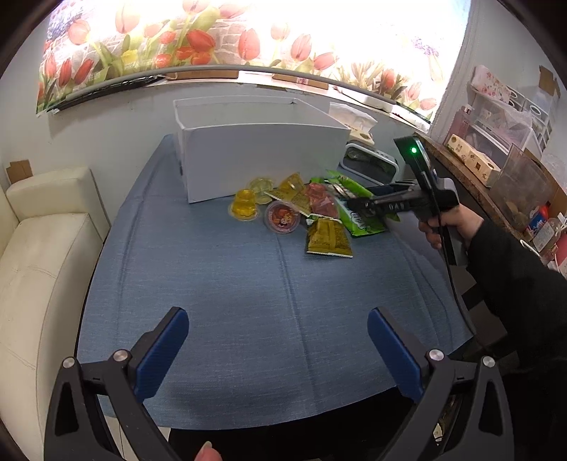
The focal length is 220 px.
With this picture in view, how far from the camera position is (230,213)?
313 mm

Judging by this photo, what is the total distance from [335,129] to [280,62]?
343 mm

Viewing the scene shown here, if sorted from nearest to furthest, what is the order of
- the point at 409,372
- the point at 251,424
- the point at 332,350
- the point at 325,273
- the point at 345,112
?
the point at 409,372 < the point at 251,424 < the point at 332,350 < the point at 325,273 < the point at 345,112

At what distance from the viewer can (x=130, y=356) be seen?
0.201 feet

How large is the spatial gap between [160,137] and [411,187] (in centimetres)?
68.9

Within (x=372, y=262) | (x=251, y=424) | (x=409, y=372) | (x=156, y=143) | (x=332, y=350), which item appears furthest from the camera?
(x=156, y=143)

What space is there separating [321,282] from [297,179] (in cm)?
17.6

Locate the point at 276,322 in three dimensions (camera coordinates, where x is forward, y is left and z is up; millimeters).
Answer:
(220, 3, -82)

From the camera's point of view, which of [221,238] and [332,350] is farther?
[221,238]

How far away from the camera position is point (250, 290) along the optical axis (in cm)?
23.8

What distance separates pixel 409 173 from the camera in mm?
805

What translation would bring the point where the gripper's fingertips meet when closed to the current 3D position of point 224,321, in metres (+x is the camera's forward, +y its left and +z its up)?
(0.079, 0.057, -0.044)

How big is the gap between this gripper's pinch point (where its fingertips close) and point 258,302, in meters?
0.11

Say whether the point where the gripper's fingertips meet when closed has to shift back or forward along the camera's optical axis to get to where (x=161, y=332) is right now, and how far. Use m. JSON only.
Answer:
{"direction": "back", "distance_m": 0.051}

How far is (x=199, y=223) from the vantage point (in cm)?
28.9

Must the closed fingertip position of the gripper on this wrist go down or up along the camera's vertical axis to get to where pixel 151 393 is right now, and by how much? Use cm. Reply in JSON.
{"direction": "down", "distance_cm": 2.5}

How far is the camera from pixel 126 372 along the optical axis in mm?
55

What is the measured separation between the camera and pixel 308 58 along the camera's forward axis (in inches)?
17.53

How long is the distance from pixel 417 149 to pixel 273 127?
199mm

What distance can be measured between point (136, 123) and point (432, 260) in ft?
2.81

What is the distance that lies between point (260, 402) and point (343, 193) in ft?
1.05

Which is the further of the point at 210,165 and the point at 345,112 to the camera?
the point at 345,112

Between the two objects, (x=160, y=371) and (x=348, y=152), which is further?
(x=348, y=152)

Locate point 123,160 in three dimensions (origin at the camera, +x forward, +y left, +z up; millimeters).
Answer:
(575, 545, 293)

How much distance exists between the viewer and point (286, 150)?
1.045 feet

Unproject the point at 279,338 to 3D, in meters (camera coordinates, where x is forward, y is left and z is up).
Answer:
(0.208, 0.001, -0.095)

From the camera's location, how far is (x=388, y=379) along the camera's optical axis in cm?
19.2
